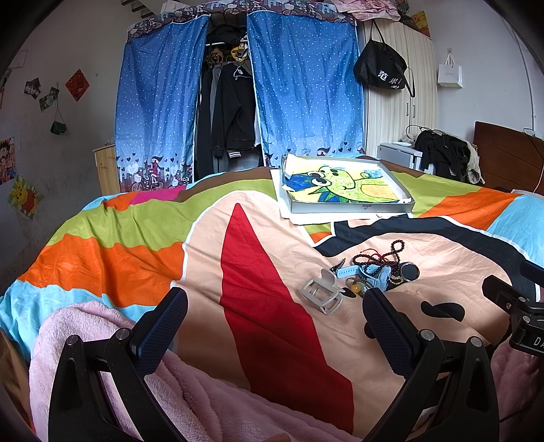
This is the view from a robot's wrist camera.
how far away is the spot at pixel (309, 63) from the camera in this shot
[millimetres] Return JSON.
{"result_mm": 941}
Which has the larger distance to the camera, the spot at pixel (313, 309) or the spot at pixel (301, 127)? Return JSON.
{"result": "spot at pixel (301, 127)"}
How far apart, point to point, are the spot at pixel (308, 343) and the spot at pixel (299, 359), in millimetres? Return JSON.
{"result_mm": 36}
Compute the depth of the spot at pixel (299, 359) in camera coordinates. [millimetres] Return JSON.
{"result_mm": 188}
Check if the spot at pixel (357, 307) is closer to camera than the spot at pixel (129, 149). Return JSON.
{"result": true}
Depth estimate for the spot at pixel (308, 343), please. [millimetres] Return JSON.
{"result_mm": 221}
